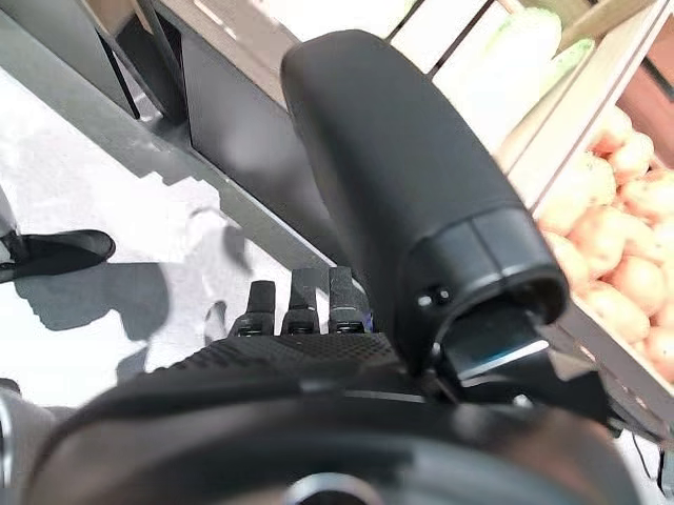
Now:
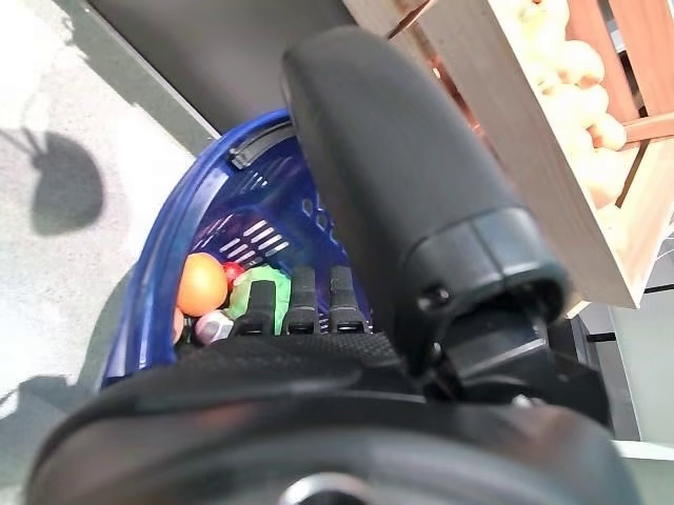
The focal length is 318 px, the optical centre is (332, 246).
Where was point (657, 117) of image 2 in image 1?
out of view
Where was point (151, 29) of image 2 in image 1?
[273, 198]
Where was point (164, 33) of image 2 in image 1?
[283, 201]
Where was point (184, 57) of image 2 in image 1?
[297, 214]
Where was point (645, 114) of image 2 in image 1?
out of view
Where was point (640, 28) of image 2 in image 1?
out of view
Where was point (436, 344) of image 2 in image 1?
on the gripper
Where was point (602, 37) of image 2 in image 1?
out of view
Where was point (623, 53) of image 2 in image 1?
out of view
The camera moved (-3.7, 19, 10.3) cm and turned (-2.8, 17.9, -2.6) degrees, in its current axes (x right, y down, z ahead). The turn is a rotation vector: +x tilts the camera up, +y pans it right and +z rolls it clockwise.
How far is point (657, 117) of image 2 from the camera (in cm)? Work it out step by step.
Match in image 1: out of view, so can't triangulate
Depth ≈ 50.2 cm
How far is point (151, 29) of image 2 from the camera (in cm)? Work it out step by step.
Match in image 1: (273, 198)
Lens distortion: small
Without the rotation = (273, 198) rotated by (2.8, -17.9, 2.6) degrees = (162, 170)
Disparity in y = 170 - 29 = 141 px
Pixels from centre = 170 - 246 = -76 px
Depth = (focal length · move down - pixels from centre · move ahead) / disparity = (318 · 19 - (-76) · 10.3) / 141 = (6042 - (-782.8)) / 141 = 6824.8 / 141 = 48.4 cm
